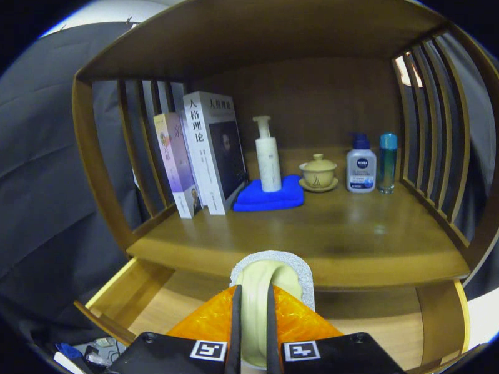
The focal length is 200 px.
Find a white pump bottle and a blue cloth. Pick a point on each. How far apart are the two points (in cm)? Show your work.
White pump bottle: pixel (266, 143), depth ~ 38.8 cm
Blue cloth: pixel (255, 200), depth ~ 38.5 cm
Difference across the image ~ 13.3 cm
Depth difference = 38.8 - 38.5 = 0.3 cm
Straight-line distance = sqrt(difference across the image**2 + depth difference**2) = sqrt(13.3**2 + 0.3**2) = 13.3 cm
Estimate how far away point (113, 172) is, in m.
0.70
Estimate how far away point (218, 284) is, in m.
0.35
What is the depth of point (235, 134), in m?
0.44
